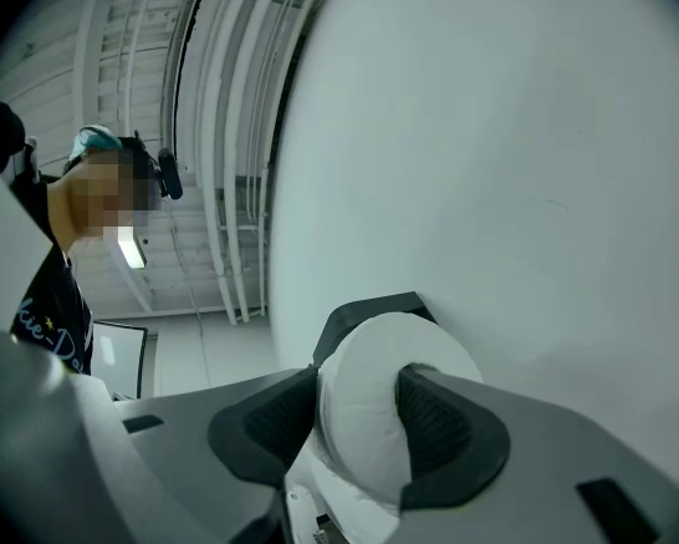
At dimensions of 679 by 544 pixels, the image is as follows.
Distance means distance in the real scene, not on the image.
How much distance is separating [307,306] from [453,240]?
52.5 cm

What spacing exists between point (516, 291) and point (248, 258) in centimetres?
226.2

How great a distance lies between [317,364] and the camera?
0.696 ft

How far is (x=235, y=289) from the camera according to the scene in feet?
7.11

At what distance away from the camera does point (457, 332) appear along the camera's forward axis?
0.504 feet

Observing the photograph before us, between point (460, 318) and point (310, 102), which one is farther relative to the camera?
point (310, 102)

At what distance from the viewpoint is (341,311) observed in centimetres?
15.9

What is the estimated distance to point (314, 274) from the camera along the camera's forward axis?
20.92 inches

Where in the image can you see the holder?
[376, 313]

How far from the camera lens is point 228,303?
2.04m

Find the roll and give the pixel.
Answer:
(376, 417)

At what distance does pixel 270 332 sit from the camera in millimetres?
2364

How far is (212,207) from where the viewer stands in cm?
126.4

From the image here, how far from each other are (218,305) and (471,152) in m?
2.96

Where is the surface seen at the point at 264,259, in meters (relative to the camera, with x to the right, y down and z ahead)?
(-0.791, -0.130, 1.922)

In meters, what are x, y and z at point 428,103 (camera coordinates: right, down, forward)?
(0.095, -0.190, 0.155)

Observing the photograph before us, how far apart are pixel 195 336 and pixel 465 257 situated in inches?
114.63

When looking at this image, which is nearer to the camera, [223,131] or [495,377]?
[495,377]

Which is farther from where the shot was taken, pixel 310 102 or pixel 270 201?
pixel 270 201
